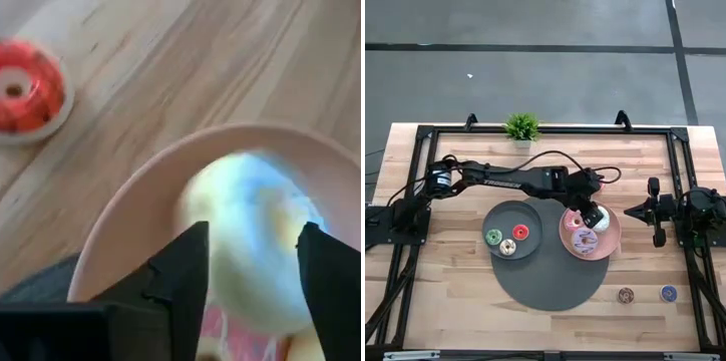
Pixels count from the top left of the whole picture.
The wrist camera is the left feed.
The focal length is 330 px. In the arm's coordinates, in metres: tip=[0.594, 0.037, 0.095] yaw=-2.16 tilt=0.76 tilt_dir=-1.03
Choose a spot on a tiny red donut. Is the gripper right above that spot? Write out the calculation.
Tiny red donut: at (7, 85)
Where the gripper would land: (236, 247)
Offset right in the image: about -0.097 m
Offset up in the image: about 0.070 m
Image right, in the arm's axes = (cos(yaw), sin(yaw)) = (cos(-2.16), sin(-2.16)) = (-0.556, -0.831)
Image up, in the arm's axes = (-sin(yaw), cos(yaw)) = (0.831, -0.556)
Move = offset right * image right + offset up * image up = -0.097 * (-0.556, -0.831) + 0.070 * (0.831, -0.556) = (0.112, 0.042) m
Goal = tip + move = (0.594, 0.037) + (0.112, 0.042) = (0.706, 0.079) m
Length of the move = sqrt(0.112^2 + 0.042^2) = 0.120 m
Lined up (within 0.02 m)? 0.120 >= 0.02, so no
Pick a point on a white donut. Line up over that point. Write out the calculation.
White donut: at (252, 231)
Where the gripper would land: (236, 247)
Offset right in the image: about 0.007 m
Offset up in the image: about 0.007 m
Image right, in the arm's axes = (cos(yaw), sin(yaw)) = (cos(-2.16), sin(-2.16)) = (-0.556, -0.831)
Image up, in the arm's axes = (-sin(yaw), cos(yaw)) = (0.831, -0.556)
Move = offset right * image right + offset up * image up = 0.007 * (-0.556, -0.831) + 0.007 * (0.831, -0.556) = (0.002, -0.010) m
Goal = tip + move = (0.594, 0.037) + (0.002, -0.010) = (0.596, 0.027) m
Length of the move = sqrt(0.002^2 + (-0.010)^2) = 0.010 m
Lined up before the move (within 0.02 m)? 0.010 < 0.02, so yes
